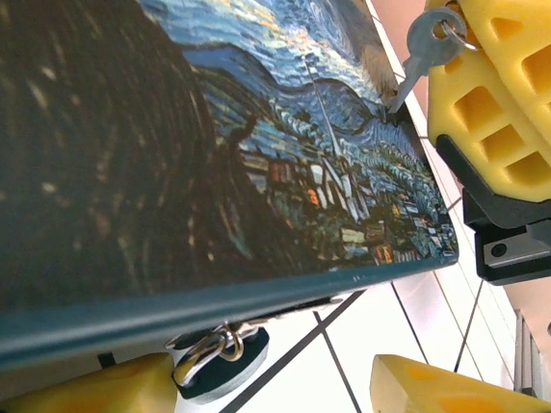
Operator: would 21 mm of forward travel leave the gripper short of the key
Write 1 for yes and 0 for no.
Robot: 1
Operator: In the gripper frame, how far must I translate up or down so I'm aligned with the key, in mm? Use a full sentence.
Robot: In the wrist camera image, the vertical offset of the key from the gripper's pointing line is 71 mm up.
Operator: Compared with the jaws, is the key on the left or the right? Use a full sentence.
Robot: Relative to the end effector, the key falls on the right.
